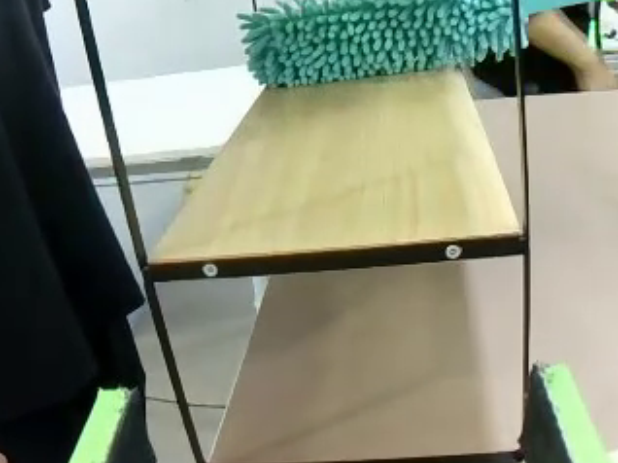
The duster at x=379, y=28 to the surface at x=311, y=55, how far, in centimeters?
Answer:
7.5 cm.
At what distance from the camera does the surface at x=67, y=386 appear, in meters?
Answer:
0.536 m.
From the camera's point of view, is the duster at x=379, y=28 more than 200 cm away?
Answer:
No.
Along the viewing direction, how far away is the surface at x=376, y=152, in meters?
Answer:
0.473 m.
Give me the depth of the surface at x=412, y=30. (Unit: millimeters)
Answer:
653 mm.
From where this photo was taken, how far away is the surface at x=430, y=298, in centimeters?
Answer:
59.9 cm.
